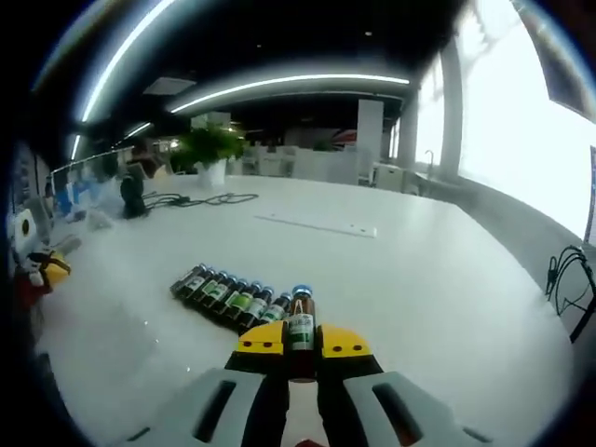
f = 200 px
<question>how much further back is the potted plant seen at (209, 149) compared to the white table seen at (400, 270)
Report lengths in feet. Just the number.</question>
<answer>1.5</answer>
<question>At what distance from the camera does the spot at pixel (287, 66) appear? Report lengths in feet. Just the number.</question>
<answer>9.6</answer>
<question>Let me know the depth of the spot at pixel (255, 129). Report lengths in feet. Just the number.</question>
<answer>16.3</answer>
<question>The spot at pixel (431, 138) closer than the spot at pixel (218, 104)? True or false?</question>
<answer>true</answer>
